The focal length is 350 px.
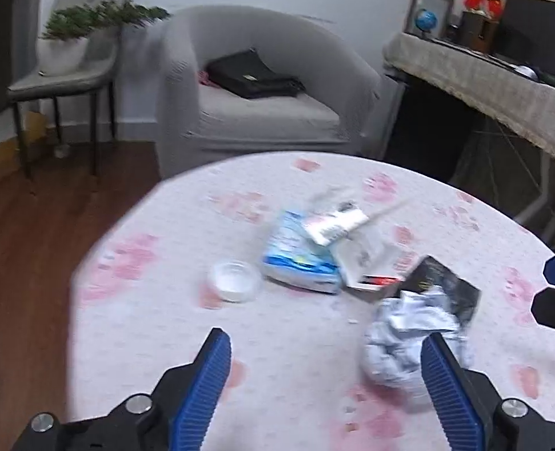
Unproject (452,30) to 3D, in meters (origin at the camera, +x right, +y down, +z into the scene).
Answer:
(0.849, -1.020, 1.430)

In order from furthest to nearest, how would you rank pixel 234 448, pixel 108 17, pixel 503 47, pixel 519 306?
pixel 503 47 → pixel 108 17 → pixel 519 306 → pixel 234 448

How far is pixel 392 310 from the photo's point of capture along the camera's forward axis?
17.9 cm

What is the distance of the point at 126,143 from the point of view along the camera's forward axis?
1.56 m

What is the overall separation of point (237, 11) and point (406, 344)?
149.0 cm

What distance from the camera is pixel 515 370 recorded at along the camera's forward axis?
0.19 meters

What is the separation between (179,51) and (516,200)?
140.2cm

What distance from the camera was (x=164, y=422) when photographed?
0.07m

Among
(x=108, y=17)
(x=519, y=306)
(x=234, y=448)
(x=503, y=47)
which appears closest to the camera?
(x=234, y=448)

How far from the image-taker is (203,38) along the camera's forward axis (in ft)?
4.04

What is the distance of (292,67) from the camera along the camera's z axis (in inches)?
51.70

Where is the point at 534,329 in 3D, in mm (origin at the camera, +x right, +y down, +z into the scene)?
(214, 86, 228)

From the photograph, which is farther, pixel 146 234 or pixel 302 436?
pixel 146 234

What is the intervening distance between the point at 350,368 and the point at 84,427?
158 mm

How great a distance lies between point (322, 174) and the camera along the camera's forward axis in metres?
0.39

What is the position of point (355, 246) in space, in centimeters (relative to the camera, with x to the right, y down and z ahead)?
(5.8, 1.6, 26.0)

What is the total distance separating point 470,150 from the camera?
1.54m

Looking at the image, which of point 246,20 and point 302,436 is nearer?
point 302,436

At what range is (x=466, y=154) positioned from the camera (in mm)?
1564

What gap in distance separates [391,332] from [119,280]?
0.577 ft

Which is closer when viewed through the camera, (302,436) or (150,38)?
(302,436)

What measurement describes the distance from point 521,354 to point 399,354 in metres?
0.14

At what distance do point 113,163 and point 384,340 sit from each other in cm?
149.4
